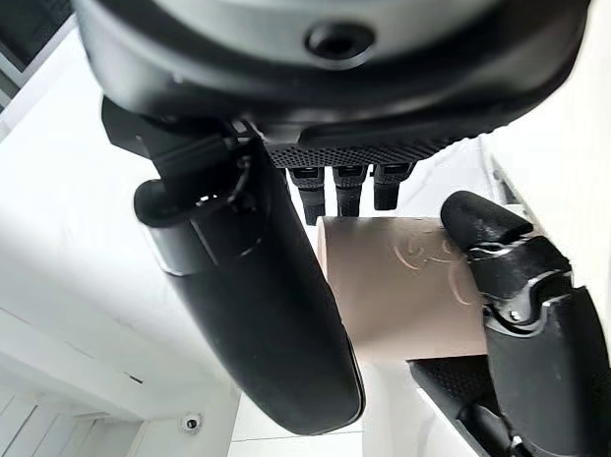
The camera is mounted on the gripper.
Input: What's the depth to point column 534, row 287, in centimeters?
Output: Its depth is about 10.5 centimeters.
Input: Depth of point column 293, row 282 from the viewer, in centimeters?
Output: Point column 293, row 282 sits about 7.2 centimeters away.
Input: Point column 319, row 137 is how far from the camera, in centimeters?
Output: Estimated at 6.1 centimeters.
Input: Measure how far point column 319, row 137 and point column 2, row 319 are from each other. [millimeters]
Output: That's roughly 1705 millimeters.
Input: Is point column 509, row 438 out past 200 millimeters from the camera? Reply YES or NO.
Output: NO
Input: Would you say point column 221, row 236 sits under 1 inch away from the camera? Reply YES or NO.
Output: NO
